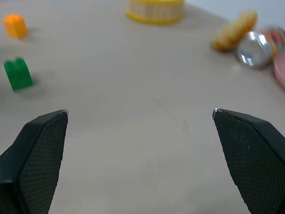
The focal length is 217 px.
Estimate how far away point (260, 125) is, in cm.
7.3
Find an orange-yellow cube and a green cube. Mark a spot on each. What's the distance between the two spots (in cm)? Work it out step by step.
Orange-yellow cube: at (16, 25), depth: about 45.3 cm
Green cube: at (18, 74), depth: about 31.5 cm
Gap across the image: about 13.4 cm
Depth gap = 45.3 - 31.5 = 13.8 cm
Total distance = sqrt(gap across the image^2 + depth gap^2) = sqrt(13.4^2 + 13.8^2) = 19.2 cm
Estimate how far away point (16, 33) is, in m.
0.461
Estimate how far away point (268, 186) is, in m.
0.065
